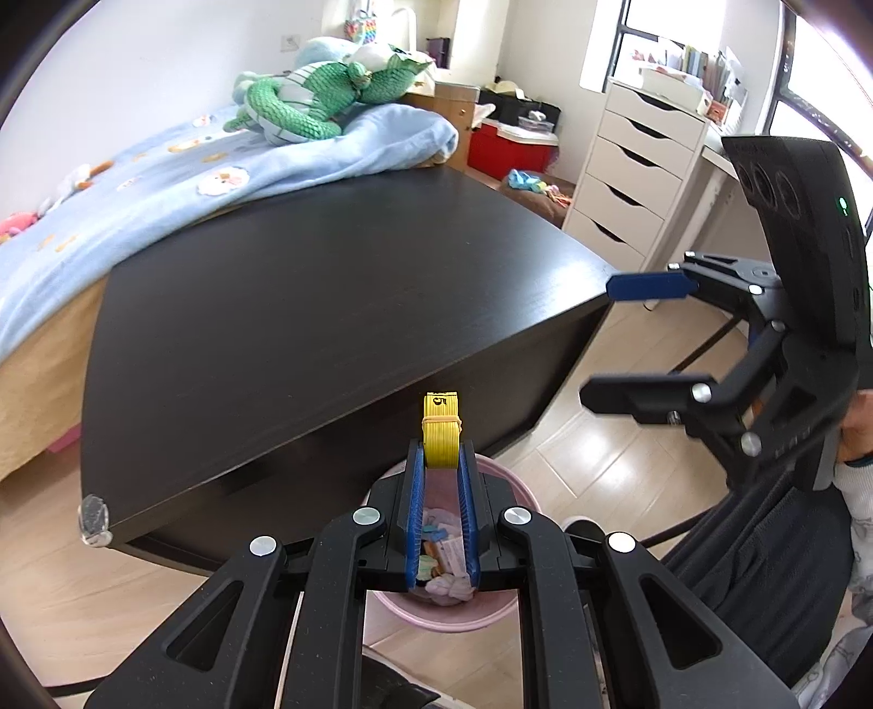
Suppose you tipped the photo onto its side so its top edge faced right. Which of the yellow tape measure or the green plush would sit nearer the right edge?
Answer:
the green plush
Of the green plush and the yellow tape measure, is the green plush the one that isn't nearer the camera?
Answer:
yes
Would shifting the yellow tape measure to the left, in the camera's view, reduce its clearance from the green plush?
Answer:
yes
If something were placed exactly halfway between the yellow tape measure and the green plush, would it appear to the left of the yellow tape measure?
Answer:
yes
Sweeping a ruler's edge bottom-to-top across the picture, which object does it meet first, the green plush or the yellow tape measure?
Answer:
the yellow tape measure
